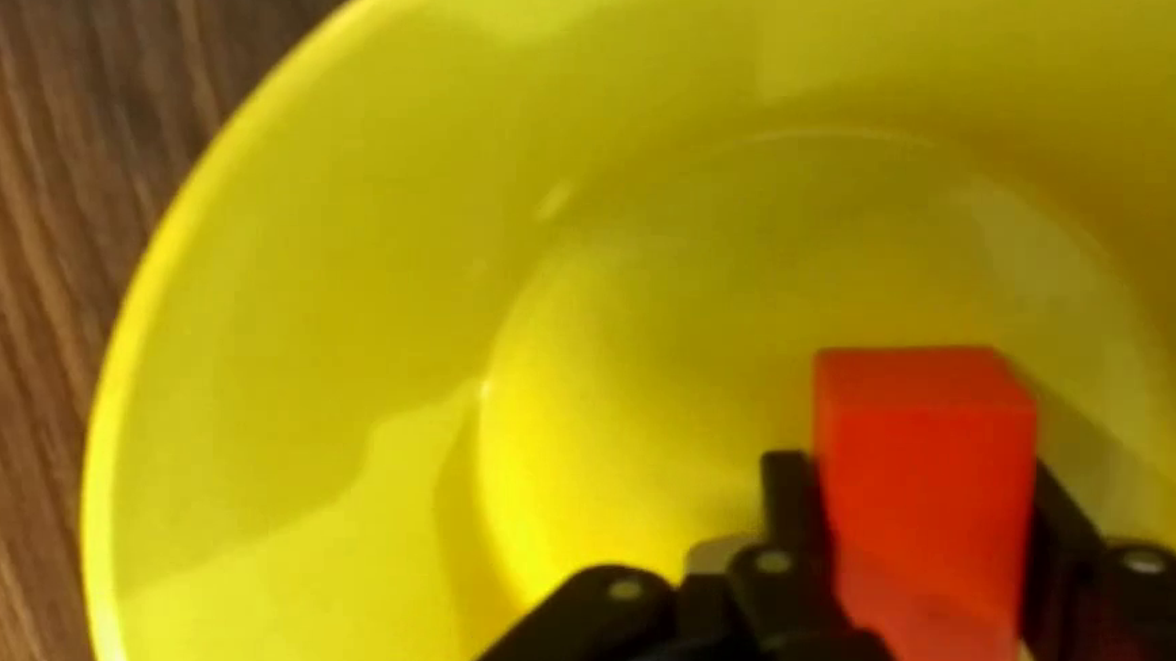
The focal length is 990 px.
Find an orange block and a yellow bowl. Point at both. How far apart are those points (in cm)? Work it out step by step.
Orange block: at (924, 412), depth ≈ 13.7 cm
Yellow bowl: at (653, 155), depth ≈ 15.1 cm
Offset in the image plane ≈ 5.5 cm
Depth offset = 15.1 - 13.7 = 1.4 cm
Straight-line distance = √(offset in the image plane² + depth offset²) = √(5.5² + 1.4²) = 5.7 cm
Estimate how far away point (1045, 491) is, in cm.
15.0
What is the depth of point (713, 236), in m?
0.159
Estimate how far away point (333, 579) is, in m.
0.163
